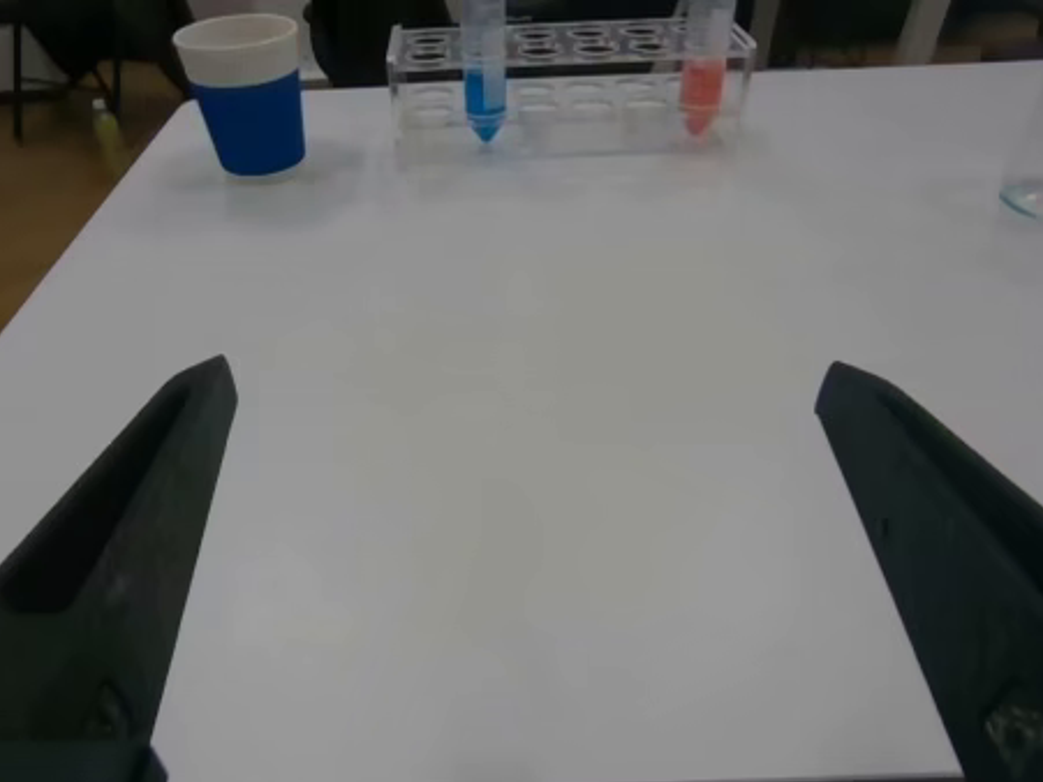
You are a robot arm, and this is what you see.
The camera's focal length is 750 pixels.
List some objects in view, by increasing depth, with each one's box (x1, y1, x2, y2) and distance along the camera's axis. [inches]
blue and white paper cup: [173, 14, 305, 176], 17.7 in
tube with blue liquid: [460, 0, 506, 143], 18.2 in
tube with red liquid: [680, 0, 738, 137], 18.5 in
clear plastic tube rack: [389, 19, 756, 162], 23.3 in
small plastic bottle: [93, 97, 130, 178], 83.9 in

